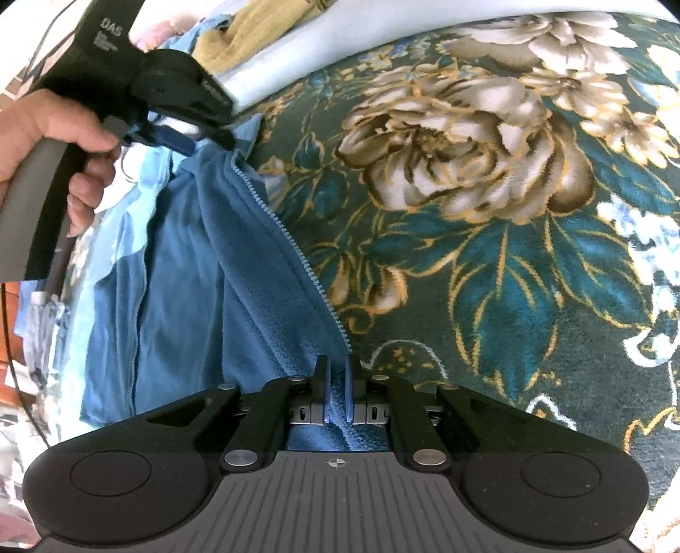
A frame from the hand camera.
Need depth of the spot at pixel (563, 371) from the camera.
13.7 cm

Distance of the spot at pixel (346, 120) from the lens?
28.7 cm

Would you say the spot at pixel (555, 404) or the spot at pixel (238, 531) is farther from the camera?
the spot at pixel (555, 404)

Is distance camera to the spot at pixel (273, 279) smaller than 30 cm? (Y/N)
Y

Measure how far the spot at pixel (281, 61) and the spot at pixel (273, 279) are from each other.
34.8 cm

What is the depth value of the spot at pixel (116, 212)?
64.2 cm

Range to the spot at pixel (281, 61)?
34.0 cm

